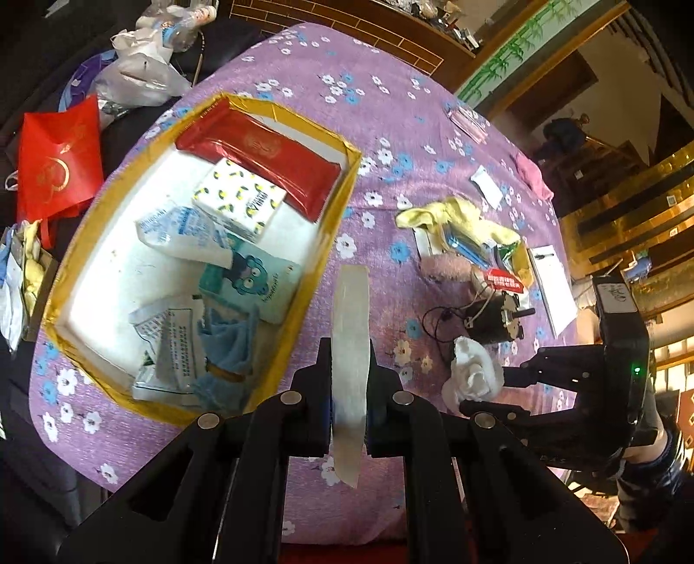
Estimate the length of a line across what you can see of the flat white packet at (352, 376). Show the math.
True size ≈ 1.2 cm
Opposite edges: (331, 376), (368, 376)
Apparent size = 368 - 331 = 37 px
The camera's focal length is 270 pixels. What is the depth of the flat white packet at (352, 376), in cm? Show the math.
Depth = focal length * true size / apparent size = 270 * 1.2 / 37 = 8.8 cm
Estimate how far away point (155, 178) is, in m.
0.20
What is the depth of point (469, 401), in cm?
17.7
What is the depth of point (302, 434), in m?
0.07
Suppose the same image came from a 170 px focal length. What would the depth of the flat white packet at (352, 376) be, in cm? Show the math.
Depth = focal length * true size / apparent size = 170 * 1.2 / 37 = 5.5 cm
